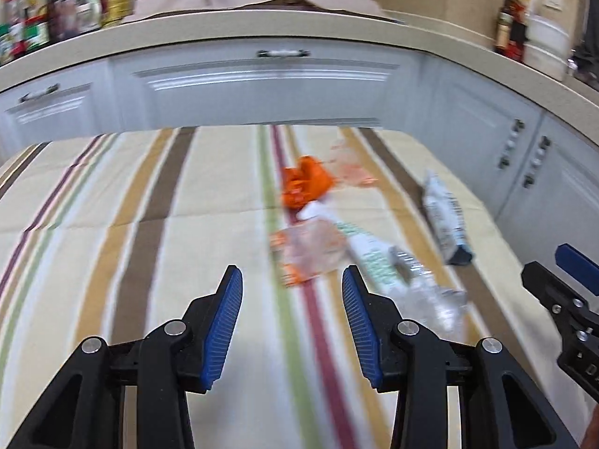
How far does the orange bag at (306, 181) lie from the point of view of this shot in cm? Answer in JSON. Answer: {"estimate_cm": 27.6}
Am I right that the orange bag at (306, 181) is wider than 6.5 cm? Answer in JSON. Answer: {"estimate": false}
